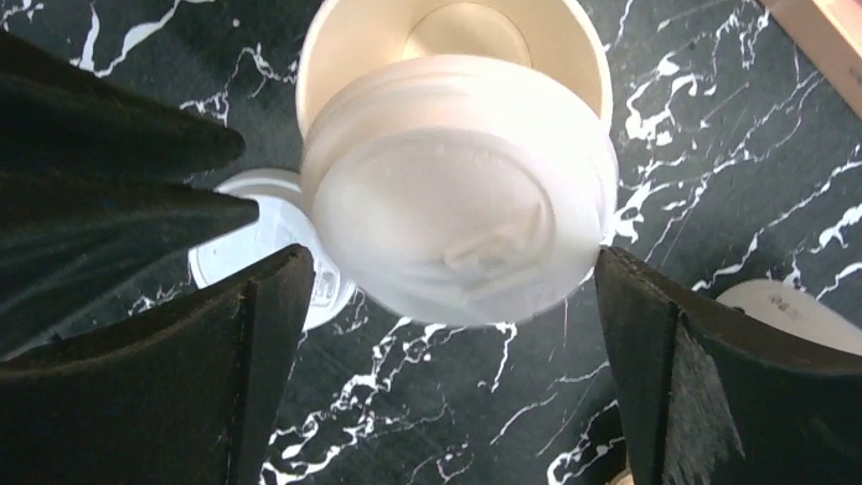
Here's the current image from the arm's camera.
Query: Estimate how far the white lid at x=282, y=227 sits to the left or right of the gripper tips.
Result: left by 8.8 cm
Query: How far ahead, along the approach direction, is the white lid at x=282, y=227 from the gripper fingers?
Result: 7.6 cm
